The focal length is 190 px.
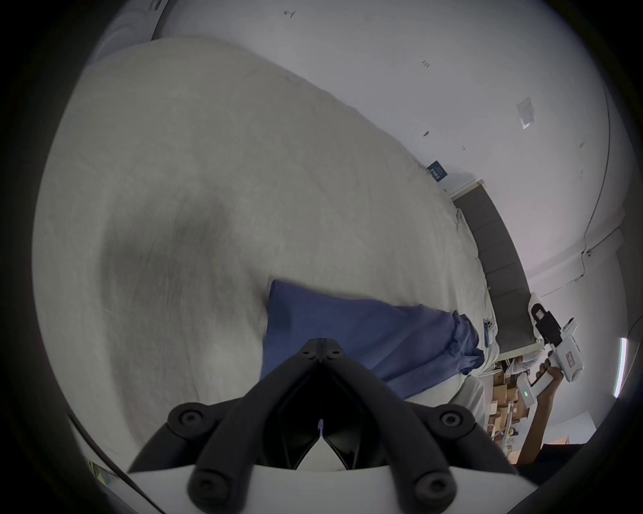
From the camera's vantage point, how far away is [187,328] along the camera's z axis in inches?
4.68

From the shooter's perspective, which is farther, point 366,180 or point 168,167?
point 366,180

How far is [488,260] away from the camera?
34.62 inches

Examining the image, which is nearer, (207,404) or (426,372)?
(207,404)

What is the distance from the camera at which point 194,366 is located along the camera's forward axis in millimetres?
110

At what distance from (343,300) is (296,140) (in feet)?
0.91

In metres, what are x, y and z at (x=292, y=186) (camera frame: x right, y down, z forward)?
(-0.040, -0.097, 0.245)

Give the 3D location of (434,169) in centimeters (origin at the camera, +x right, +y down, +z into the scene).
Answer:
(78.4, -61.7, 108.6)

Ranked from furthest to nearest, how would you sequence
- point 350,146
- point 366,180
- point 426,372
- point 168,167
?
point 350,146, point 366,180, point 426,372, point 168,167

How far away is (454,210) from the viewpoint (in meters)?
1.07

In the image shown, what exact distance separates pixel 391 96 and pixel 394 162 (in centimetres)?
48.7

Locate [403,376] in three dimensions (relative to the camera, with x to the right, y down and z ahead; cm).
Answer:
(12.7, 18.5, 24.2)

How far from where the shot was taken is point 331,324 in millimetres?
193

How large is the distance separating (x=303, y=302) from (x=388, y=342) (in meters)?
0.14

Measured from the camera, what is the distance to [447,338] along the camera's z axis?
0.33 meters

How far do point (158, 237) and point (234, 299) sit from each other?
9.0cm

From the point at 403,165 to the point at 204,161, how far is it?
0.75 metres

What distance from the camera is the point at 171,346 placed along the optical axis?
0.345ft

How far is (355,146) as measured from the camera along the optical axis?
44.7 cm

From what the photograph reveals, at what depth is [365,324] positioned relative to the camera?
0.22m

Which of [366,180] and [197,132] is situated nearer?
[197,132]

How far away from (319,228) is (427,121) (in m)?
1.10

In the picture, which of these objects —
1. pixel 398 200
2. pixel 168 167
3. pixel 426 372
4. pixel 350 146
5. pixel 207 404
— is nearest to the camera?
pixel 207 404
